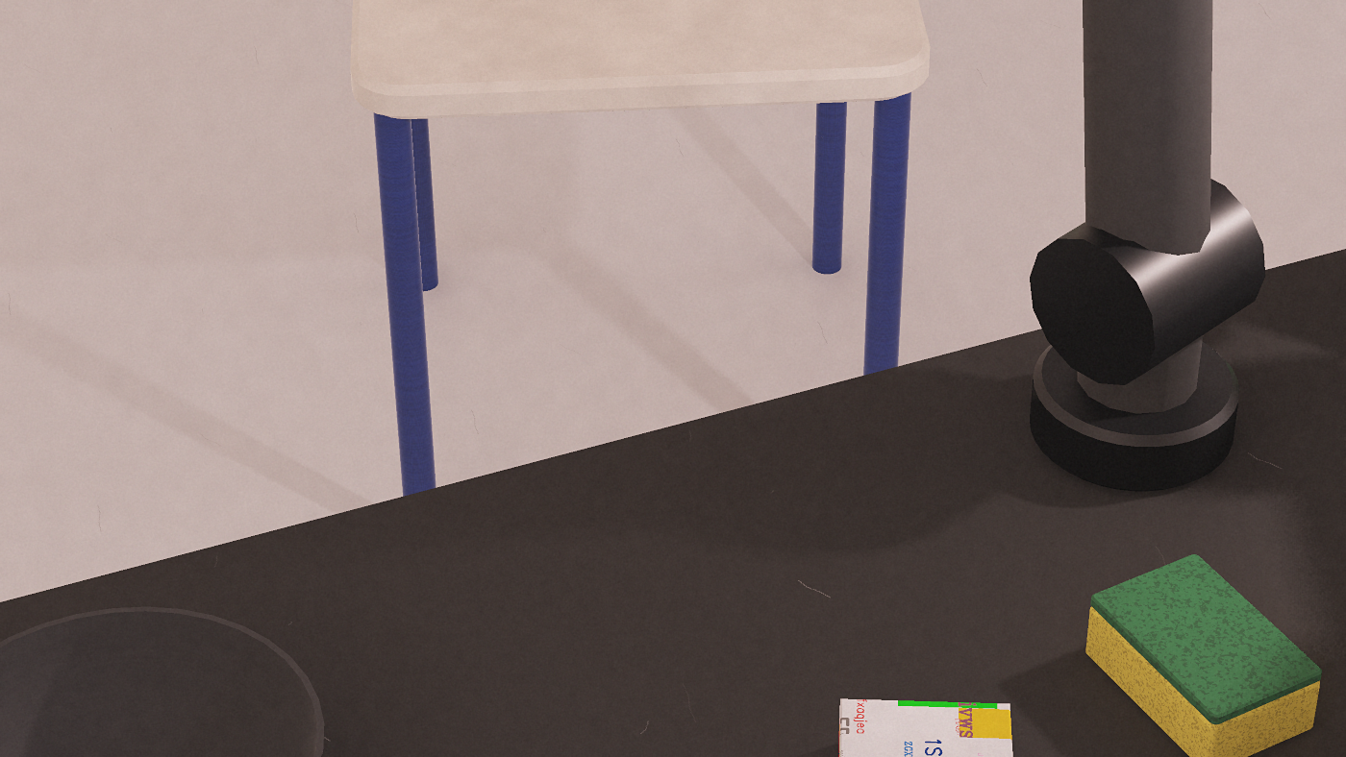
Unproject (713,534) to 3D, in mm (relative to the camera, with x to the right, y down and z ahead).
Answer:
(20, 75, 1470)

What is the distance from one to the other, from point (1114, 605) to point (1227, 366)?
0.195 metres

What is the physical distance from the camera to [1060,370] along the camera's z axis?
151.5 cm

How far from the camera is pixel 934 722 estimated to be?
4.350 feet

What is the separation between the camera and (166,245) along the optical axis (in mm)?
2910

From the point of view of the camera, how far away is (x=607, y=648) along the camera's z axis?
1405mm

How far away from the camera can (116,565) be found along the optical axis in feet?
8.329

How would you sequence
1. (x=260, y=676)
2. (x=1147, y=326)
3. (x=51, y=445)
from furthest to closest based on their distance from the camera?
1. (x=51, y=445)
2. (x=1147, y=326)
3. (x=260, y=676)

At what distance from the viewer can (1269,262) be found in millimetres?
2877

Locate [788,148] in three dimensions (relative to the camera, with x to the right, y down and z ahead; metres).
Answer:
(0.116, -0.230, 3.039)

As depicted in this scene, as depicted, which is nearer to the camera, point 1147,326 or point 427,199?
point 1147,326

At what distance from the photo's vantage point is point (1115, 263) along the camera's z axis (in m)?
1.423

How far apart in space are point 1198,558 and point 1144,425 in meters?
0.101

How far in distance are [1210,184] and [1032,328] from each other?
4.366ft

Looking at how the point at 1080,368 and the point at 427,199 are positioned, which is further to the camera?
the point at 427,199

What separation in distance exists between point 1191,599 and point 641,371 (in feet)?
4.595

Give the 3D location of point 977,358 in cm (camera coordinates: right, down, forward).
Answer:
(15.8, -1.0, 158.1)

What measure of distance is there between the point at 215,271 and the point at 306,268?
3.35 inches

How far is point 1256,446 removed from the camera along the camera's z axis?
4.992 ft

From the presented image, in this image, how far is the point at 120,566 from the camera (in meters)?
2.538

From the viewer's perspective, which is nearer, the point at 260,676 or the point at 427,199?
the point at 260,676

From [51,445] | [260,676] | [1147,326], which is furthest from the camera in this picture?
[51,445]

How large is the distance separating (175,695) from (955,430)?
42.3 cm
